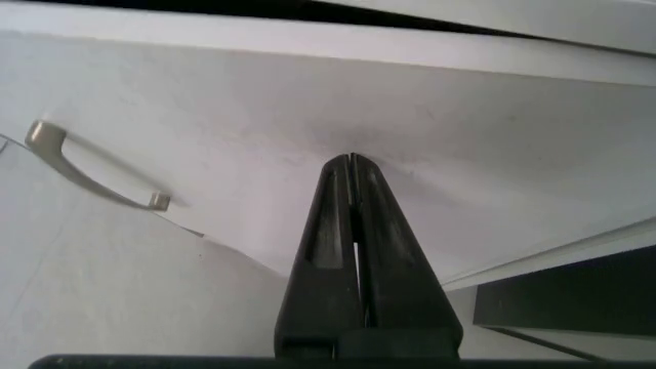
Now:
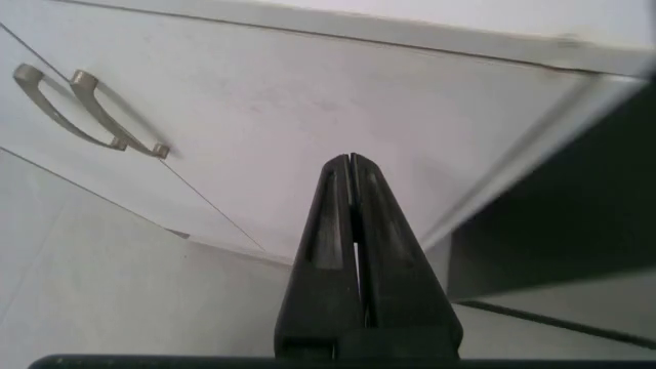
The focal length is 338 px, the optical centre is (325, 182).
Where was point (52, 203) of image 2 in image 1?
[70, 193]
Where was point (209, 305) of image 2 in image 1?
[222, 309]
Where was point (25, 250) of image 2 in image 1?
[41, 240]
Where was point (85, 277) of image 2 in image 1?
[98, 271]
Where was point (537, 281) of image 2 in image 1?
[601, 326]
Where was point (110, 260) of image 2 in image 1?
[123, 255]
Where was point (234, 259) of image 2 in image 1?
[249, 262]
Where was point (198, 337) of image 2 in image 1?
[209, 341]
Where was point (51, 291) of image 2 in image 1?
[65, 283]
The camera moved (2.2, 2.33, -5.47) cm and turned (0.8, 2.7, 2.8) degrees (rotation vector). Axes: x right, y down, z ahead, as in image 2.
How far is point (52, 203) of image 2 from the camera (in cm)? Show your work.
Same point in image 1: (70, 193)
Lens distortion: small
With the camera's turn undone = (70, 193) rotated by (-0.8, -2.7, -2.8) degrees = (45, 212)
Parallax in y = 212 - 203 = 9 px, too small to triangulate
Estimated depth ≈ 107.6 cm
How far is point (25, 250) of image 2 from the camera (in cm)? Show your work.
Same point in image 1: (41, 240)
Lens distortion: small
With the camera's turn undone = (41, 240) rotated by (-0.8, -2.7, -2.8) degrees = (15, 262)
Parallax in y = 262 - 250 = 12 px
Pixels from centre = 262 - 182 = 80 px
Depth = (focal length * move down - pixels from centre * move ahead) / parallax = (338 * 2.33 - 80 * (-5.47)) / 12 = (787.54 - (-437.6)) / 12 = 1225.14 / 12 = 102.1 cm
